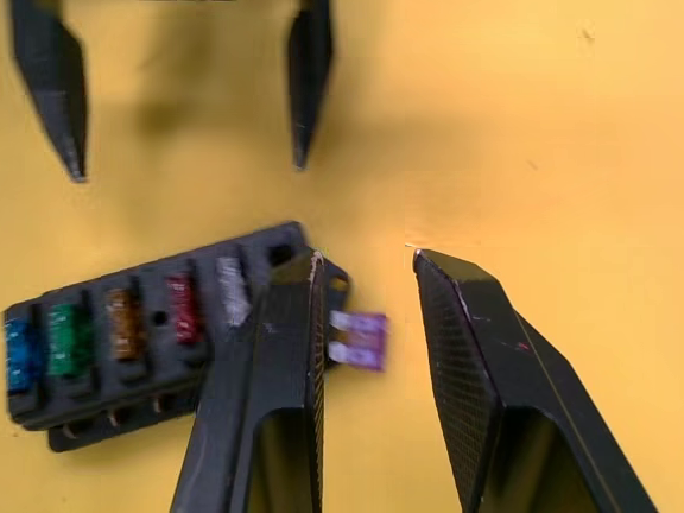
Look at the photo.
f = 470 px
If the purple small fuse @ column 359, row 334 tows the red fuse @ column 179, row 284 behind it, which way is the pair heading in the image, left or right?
Right

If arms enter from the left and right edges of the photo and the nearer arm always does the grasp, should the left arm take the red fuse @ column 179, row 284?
Yes

